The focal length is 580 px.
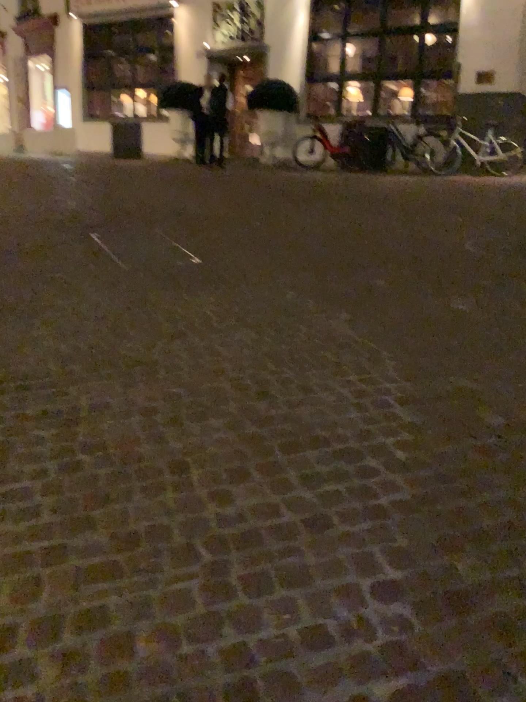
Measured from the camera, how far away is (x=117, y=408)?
8.09 ft

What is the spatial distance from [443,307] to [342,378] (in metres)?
1.37

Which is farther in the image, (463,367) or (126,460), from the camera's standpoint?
(463,367)

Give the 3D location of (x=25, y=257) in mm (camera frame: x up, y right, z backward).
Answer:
(660, -1834, -4480)

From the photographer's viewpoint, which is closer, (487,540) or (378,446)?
(487,540)

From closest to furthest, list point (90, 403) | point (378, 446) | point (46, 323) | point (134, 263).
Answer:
point (378, 446), point (90, 403), point (46, 323), point (134, 263)

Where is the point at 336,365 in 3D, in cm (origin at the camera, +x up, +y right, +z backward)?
(-11, 38, -294)

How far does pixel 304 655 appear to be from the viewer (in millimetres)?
1423

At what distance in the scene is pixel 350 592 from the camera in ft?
5.26

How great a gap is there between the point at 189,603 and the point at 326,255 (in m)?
3.82

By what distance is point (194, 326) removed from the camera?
3.36m

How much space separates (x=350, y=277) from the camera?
440 centimetres

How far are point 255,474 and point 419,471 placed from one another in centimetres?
61

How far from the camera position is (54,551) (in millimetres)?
1689

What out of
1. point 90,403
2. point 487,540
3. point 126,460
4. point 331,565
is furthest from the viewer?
point 90,403

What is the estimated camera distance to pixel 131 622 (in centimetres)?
148

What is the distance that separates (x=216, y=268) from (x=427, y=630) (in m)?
3.31

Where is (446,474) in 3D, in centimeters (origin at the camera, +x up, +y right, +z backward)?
(-48, 68, -212)

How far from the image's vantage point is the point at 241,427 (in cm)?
237

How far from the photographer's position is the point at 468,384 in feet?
9.23

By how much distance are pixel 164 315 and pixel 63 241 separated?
1.96 m

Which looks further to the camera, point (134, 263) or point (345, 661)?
point (134, 263)

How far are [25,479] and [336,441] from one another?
116cm
